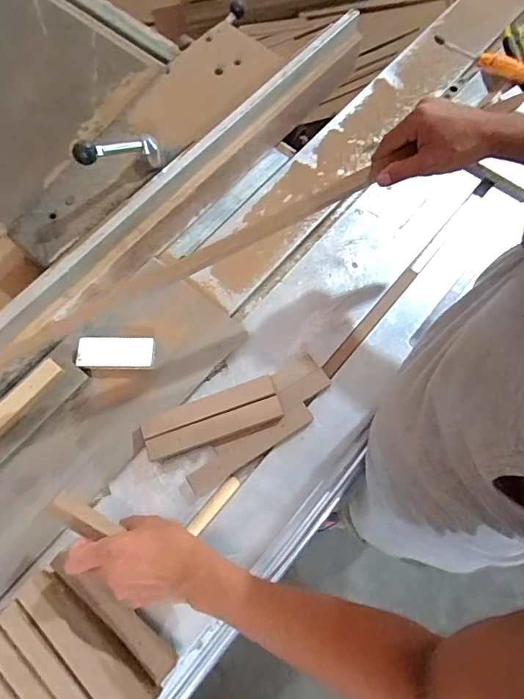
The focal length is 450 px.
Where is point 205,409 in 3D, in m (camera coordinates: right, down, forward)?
(-0.072, 0.076, 0.575)

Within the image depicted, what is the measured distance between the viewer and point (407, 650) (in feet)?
1.166

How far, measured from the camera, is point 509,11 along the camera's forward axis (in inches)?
35.25

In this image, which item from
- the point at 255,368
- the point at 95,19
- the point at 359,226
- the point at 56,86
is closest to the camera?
the point at 255,368

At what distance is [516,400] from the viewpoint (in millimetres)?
222

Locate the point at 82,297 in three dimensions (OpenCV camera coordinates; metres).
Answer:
(-0.234, -0.068, 0.593)

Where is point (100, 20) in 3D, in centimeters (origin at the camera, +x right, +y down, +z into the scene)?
(-30.4, -61.7, 85.4)

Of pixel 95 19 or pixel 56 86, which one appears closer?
pixel 56 86

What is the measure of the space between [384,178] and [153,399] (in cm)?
39.0

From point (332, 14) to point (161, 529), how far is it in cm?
205.0

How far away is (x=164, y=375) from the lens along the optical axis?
0.609 meters

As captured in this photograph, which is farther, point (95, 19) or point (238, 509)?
point (95, 19)

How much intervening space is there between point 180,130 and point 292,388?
444mm

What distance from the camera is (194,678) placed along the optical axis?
514mm

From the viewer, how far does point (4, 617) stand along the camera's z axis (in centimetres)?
46.9

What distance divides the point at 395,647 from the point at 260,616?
0.112 meters

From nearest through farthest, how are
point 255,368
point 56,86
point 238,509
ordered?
point 238,509 → point 255,368 → point 56,86

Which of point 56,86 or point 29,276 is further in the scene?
point 56,86

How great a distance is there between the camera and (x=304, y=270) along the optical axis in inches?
26.36

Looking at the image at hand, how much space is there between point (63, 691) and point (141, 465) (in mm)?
233

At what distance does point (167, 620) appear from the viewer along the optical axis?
0.527 m

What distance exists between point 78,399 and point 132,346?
97mm

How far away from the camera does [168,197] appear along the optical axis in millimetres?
632
